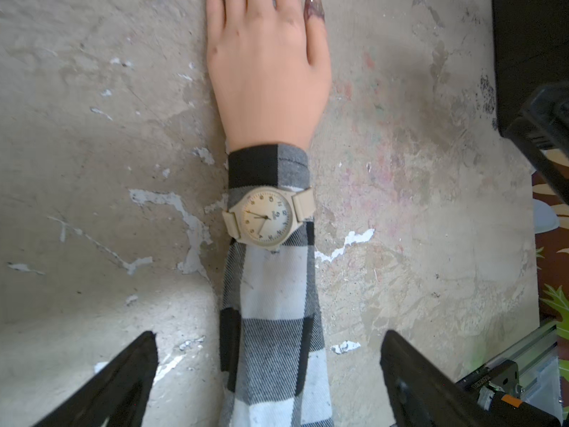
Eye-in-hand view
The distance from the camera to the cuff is 13.8 centimeters.
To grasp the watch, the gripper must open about 4.2 centimeters.
